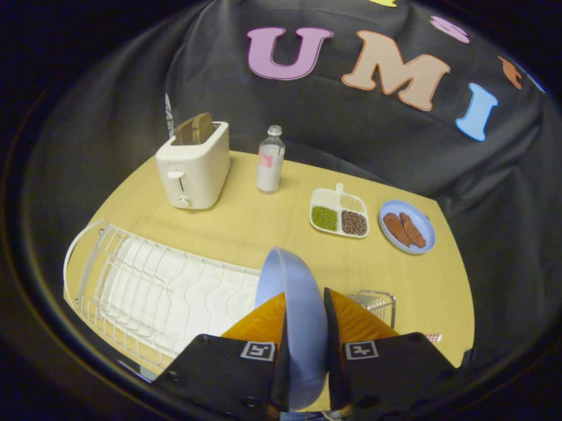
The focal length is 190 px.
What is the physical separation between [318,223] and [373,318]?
1.155 ft

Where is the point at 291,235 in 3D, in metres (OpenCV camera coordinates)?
(0.022, 0.063, 0.419)

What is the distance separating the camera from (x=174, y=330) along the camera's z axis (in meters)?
0.224

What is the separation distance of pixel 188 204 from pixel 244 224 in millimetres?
147

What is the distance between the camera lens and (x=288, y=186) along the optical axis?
537mm

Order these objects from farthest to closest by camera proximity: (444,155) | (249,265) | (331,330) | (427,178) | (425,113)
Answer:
1. (427,178)
2. (444,155)
3. (425,113)
4. (249,265)
5. (331,330)

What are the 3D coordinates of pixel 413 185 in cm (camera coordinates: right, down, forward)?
(56.1, -13.5, 67.8)

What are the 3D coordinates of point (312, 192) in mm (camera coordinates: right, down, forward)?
(86, -58, 515)

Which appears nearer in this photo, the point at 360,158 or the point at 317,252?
the point at 317,252

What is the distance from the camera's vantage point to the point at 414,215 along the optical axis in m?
0.483

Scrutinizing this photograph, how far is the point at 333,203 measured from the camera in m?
0.484

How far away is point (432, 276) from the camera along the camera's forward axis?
348 mm

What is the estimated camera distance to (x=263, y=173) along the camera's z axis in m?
0.457

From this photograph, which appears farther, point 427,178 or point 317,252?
point 427,178

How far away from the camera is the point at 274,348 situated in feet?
0.201

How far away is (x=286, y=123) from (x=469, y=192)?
0.883 m

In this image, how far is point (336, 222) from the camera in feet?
1.437

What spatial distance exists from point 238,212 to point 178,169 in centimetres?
18.5

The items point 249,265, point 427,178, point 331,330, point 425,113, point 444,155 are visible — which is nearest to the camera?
point 331,330

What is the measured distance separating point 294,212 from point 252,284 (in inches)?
8.96

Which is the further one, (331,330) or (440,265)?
(440,265)

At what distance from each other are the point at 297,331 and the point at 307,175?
0.548 metres

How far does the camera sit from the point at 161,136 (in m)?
0.726
